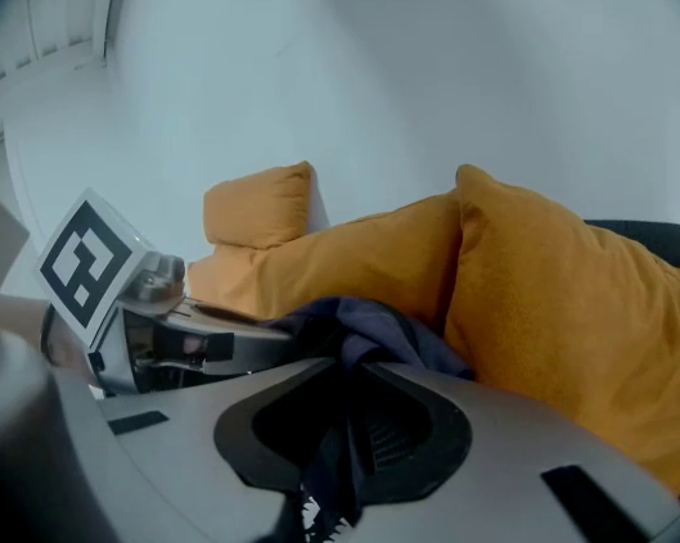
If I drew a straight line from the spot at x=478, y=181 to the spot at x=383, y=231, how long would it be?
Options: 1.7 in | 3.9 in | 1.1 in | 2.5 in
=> 3.9 in
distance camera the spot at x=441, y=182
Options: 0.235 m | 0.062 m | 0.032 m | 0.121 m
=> 0.235 m
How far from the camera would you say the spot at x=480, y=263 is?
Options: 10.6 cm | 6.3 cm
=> 10.6 cm
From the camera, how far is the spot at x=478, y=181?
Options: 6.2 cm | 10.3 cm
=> 10.3 cm
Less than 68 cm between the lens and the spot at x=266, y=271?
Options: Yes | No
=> Yes
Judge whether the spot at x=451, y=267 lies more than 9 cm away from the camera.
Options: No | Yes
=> Yes
